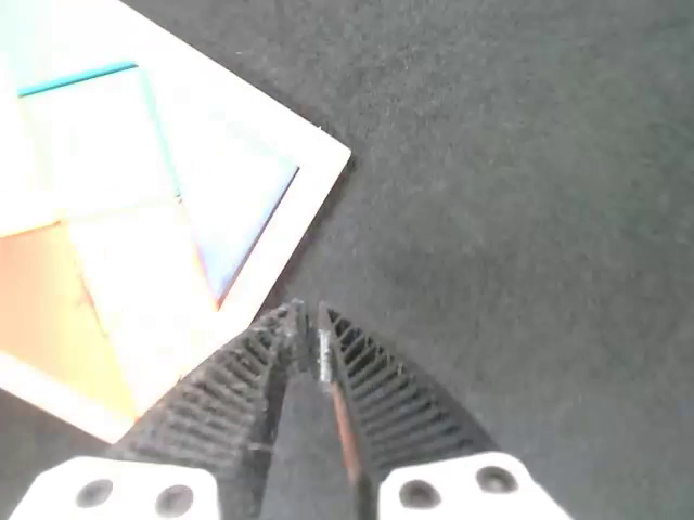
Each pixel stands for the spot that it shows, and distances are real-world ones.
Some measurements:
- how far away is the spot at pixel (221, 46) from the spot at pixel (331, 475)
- 146 millimetres
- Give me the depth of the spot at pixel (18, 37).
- 133 millimetres
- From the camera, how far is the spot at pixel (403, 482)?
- 73 millimetres
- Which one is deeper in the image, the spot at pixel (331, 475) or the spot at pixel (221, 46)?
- the spot at pixel (331, 475)
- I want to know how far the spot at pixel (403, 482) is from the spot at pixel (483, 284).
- 93 millimetres
